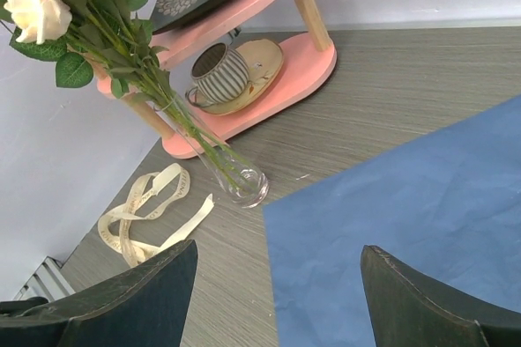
### Estimate the straight-line distance from the gripper tips to the blue paper at pixel (463, 202). Report lengths in m.
That's about 0.334 m.

